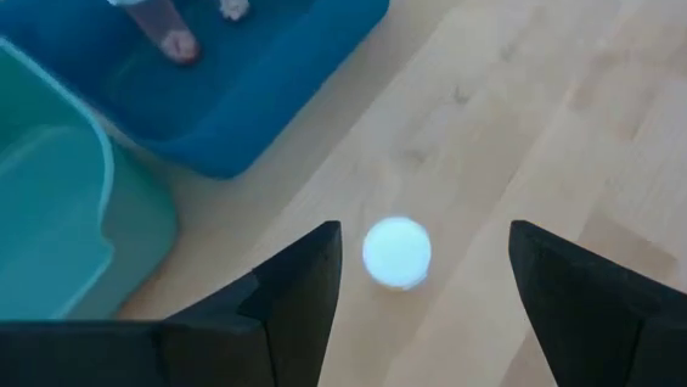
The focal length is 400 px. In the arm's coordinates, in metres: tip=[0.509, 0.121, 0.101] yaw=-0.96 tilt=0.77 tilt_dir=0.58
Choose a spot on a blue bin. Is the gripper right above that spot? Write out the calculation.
Blue bin: at (55, 26)
Where the gripper would land: (416, 267)
Error right in the picture ≈ -0.184 m
Error up in the picture ≈ 0.125 m
Picture right, in the arm's axes = (cos(yaw), sin(yaw)) = (cos(-0.96), sin(-0.96)) = (0.574, -0.819)
Picture up, in the arm's axes = (-sin(yaw), cos(yaw)) = (0.819, 0.574)
Move = error right * picture right + error up * picture up = -0.184 * (0.574, -0.819) + 0.125 * (0.819, 0.574) = (-0.003, 0.222) m
New position = tip + move = (0.509, 0.121) + (-0.003, 0.222) = (0.506, 0.343) m
Length of the move = sqrt((-0.003)^2 + 0.222^2) = 0.222 m
Lined up (within 0.02 m)? 0.222 >= 0.02, so no
